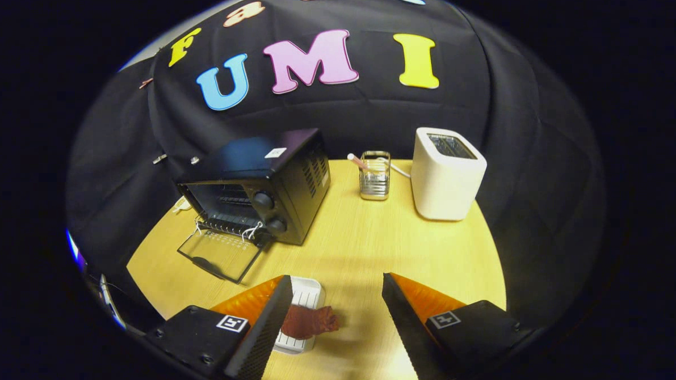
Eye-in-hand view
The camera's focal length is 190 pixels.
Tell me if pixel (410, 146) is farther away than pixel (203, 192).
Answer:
yes
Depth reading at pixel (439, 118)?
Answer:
~24 inches
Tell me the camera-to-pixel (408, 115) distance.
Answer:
~24 inches
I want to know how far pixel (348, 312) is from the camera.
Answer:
~9 inches
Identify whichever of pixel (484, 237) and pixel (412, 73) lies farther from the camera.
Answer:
pixel (412, 73)
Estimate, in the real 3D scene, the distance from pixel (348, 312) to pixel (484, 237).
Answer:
~13 inches
